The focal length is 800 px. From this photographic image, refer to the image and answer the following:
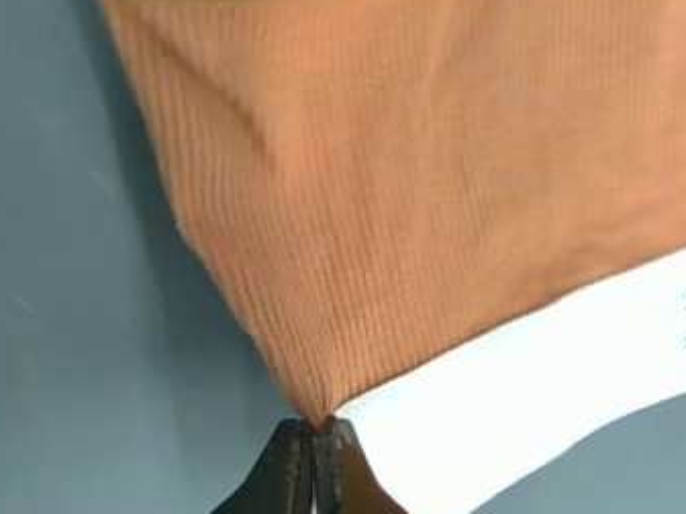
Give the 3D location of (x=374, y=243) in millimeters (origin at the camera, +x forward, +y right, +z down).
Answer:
(154, 6, -2)

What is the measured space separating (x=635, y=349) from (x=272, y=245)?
9.7cm

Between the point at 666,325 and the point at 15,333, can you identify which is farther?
the point at 666,325

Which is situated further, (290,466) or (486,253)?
(486,253)

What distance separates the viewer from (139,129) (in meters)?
0.14

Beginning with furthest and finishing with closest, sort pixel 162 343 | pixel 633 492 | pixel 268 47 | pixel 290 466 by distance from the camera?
pixel 633 492 > pixel 162 343 > pixel 268 47 > pixel 290 466

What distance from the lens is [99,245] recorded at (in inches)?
5.76

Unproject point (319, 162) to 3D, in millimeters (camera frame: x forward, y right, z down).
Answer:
(145, -4, -17)

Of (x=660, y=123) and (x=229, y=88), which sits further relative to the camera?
(x=660, y=123)

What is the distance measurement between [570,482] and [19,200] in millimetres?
172

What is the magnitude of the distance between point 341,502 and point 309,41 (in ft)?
0.26

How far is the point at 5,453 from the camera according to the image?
15.3cm

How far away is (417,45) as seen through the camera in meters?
0.15

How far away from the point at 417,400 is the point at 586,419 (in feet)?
0.16

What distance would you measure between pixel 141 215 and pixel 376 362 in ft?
0.18

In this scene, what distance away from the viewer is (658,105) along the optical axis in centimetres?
17.9

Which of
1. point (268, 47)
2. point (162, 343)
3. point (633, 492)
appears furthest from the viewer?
point (633, 492)

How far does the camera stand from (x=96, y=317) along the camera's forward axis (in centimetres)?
15.1

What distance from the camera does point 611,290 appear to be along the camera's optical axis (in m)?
0.18

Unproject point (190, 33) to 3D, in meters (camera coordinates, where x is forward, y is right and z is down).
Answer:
(0.131, -0.025, -0.036)

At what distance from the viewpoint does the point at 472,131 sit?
0.16 m

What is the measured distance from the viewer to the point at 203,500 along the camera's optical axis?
0.18 m

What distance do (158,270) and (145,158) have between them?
2.2 cm
